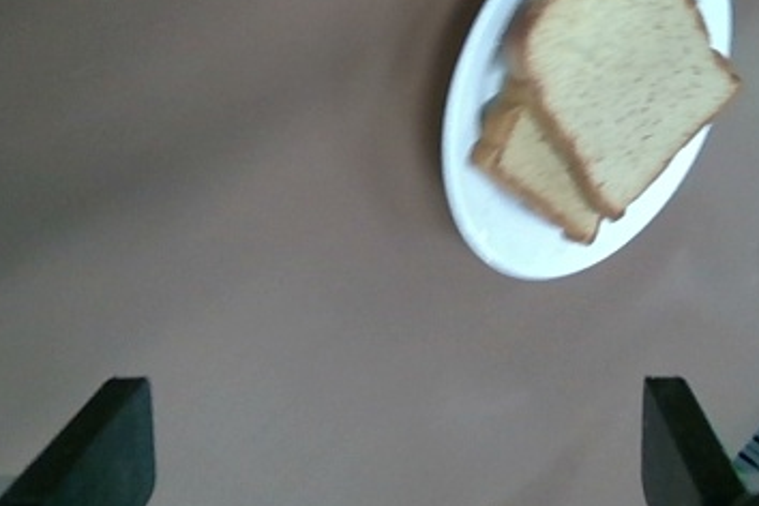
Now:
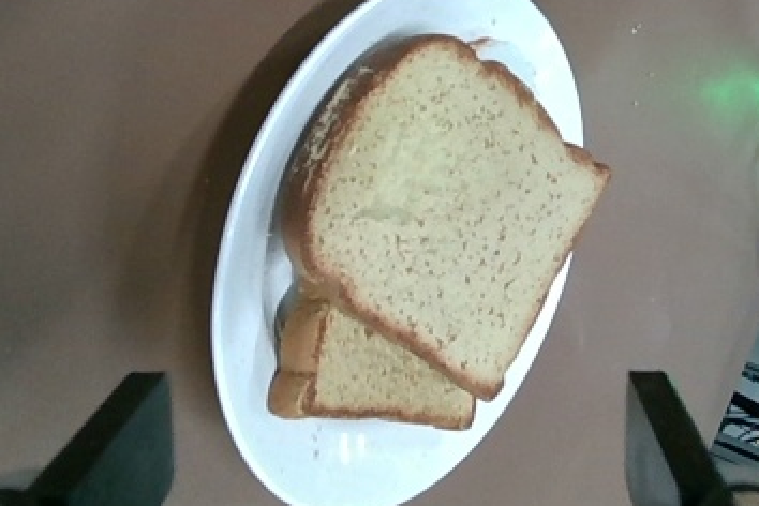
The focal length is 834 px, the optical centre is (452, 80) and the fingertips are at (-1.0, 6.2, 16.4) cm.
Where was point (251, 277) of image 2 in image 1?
[478, 69]
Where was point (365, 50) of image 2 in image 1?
out of view
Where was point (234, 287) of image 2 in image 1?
[467, 69]
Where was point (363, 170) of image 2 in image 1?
[570, 13]
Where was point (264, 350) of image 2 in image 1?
[473, 124]
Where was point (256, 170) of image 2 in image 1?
out of view
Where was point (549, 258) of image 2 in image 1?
[680, 131]
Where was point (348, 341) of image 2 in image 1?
[527, 138]
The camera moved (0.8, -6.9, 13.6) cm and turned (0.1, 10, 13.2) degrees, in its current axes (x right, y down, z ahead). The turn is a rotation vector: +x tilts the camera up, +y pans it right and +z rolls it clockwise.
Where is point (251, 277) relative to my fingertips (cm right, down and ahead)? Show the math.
Match in image 1: (478, 69)
Lens distortion: small
Without the rotation = (478, 69) rotated by (-0.1, -10, -13.2) degrees = (330, 81)
Disparity in y = 81 - 277 = -196 px
Pixels from centre = 81 - 80 = 1 px
Depth = (focal length × move down - pixels from centre × move ahead) / disparity = (834 × (-6.9) - 1 × 13.6) / (-196) = (-5754.6 - 13.6) / (-196) = -5768.2 / (-196) = 29.4 cm
Right of the camera = (x - centre x) × depth / focal length = (251 - 452) × 29.4 / 834 = -7.1 cm
Down from the camera = (y - centre y) × depth / focal length = (277 - 80) × 29.4 / 834 = 6.9 cm
From the fingertips = (right, down, depth) - fingertips = (-7.1, 6.9, 29.4) - (-1.0, 6.2, 16.4) = (-6.1, 0.7, 13.0) cm
Between the fingers? no
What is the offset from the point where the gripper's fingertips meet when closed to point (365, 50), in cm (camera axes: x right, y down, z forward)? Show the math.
Match in image 1: out of view, so can't triangulate
Depth ≈ 31.2 cm
Right of the camera = (x - centre x) × depth / focal length = (365 - 452) × 31.2 / 834 = -3.3 cm
Down from the camera = (y - centre y) × depth / focal length = (50 - 80) × 31.2 / 834 = -1.1 cm
From the fingertips = (right, down, depth) - fingertips = (-3.3, -1.1, 31.2) - (-1.0, 6.2, 16.4) = (-2.3, -7.3, 14.8) cm
Between the fingers? no
